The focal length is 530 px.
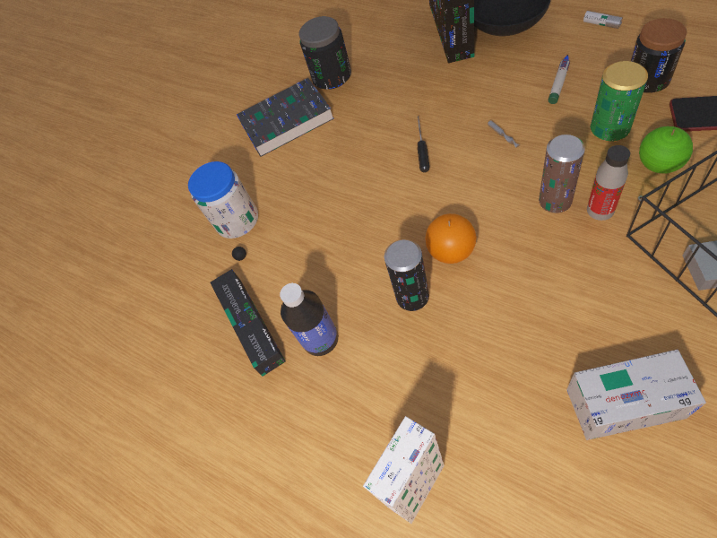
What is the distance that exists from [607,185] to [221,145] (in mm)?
747

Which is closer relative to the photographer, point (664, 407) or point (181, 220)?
point (664, 407)

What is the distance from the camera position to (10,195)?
117.2 centimetres

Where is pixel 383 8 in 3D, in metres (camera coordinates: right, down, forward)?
(0.058, -0.611, 1.251)

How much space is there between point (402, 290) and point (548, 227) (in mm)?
280

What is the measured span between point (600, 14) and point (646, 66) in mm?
214

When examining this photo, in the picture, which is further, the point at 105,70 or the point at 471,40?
the point at 105,70

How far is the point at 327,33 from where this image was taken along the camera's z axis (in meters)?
1.048

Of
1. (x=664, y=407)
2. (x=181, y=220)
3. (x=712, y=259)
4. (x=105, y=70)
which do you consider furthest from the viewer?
(x=105, y=70)

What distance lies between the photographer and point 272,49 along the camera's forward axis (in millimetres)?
1253

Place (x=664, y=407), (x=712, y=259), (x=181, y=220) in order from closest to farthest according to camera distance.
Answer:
(x=664, y=407)
(x=712, y=259)
(x=181, y=220)

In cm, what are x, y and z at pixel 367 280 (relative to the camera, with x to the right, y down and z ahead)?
(1.6, 1.9, 88.7)

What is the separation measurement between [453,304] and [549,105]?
0.451m

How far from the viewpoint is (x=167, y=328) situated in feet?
3.006

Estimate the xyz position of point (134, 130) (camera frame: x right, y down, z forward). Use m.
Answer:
(-0.504, -0.312, 1.202)

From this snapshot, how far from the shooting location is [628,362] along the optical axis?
669mm

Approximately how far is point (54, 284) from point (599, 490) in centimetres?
98.0

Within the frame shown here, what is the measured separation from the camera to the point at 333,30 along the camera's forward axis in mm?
1050

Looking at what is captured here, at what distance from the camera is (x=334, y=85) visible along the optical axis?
1129mm

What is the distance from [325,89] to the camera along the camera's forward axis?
1.144 m

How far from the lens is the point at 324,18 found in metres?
1.075

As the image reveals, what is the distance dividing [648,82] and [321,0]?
2.570 feet
